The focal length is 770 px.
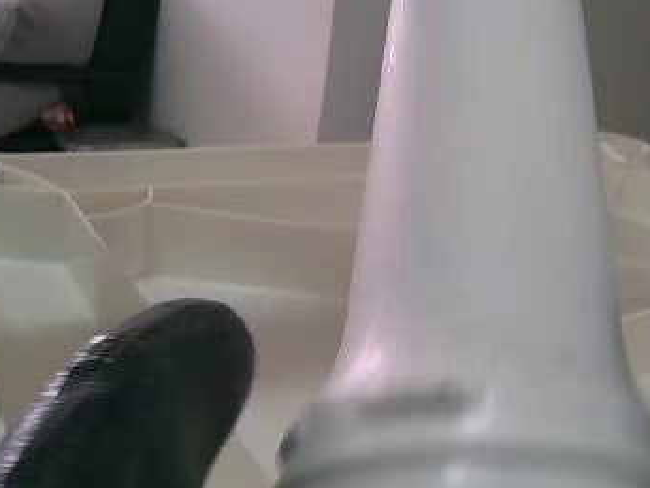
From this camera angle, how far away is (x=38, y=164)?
36.7cm

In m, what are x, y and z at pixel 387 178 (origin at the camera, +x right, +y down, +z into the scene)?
(0.009, -0.010, 0.110)

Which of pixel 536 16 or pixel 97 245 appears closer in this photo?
pixel 536 16

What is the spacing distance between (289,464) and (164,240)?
28.4cm

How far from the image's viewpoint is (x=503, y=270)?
90mm

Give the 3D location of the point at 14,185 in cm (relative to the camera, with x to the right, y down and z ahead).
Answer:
(-14.2, -2.7, 36.1)

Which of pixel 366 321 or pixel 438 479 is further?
pixel 366 321

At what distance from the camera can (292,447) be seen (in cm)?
8.0

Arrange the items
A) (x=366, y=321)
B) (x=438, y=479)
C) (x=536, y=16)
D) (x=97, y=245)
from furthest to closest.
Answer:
(x=97, y=245)
(x=536, y=16)
(x=366, y=321)
(x=438, y=479)

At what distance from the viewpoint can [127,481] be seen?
0.218 ft

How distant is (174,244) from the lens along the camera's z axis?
352 millimetres

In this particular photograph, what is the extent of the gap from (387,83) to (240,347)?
5.8cm

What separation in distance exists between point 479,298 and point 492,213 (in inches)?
0.60

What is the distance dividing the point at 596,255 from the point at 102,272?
0.245 metres

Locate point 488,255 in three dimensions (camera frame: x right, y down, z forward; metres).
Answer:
(0.020, 0.001, 0.092)

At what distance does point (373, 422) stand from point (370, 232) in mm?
38

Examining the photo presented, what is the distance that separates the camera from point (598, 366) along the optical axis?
0.077 m

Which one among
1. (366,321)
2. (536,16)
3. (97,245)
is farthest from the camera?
(97,245)

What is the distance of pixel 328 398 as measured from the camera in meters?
0.083

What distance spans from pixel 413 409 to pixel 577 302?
0.026m

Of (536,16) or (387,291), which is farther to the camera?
(536,16)

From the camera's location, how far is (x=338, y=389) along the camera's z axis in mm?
84

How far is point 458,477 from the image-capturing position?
6.6 centimetres
